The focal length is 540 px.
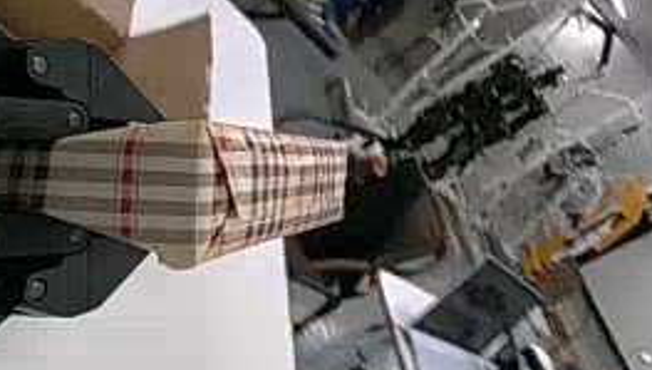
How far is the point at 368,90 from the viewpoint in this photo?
14.536ft

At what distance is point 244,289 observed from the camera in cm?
60.6

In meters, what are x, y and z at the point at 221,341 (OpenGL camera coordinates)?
(-0.100, -0.153, -0.543)

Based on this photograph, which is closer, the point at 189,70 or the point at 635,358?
the point at 189,70

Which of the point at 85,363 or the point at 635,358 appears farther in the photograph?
the point at 635,358

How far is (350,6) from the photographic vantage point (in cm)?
488.7

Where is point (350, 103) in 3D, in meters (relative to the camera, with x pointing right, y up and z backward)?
(0.177, 0.558, -3.663)

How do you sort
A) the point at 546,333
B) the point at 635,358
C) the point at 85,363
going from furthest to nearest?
the point at 635,358 > the point at 546,333 > the point at 85,363

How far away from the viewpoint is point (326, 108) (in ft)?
11.671

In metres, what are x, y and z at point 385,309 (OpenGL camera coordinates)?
(0.126, -0.258, -1.122)

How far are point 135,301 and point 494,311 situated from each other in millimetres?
935

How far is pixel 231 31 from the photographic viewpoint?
92.0cm

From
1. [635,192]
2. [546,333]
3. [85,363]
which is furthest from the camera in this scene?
[635,192]

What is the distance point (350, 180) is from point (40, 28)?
1064mm

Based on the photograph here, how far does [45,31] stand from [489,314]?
41.40 inches

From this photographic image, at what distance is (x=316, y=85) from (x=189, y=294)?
3186 millimetres

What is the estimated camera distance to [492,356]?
1.381 meters

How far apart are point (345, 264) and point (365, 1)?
4.136 metres

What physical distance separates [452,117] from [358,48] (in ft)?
6.298

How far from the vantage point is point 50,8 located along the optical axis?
0.456 metres

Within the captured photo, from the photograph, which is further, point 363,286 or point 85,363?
point 363,286

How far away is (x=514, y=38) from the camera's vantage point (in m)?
4.991

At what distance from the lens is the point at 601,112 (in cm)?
636.8
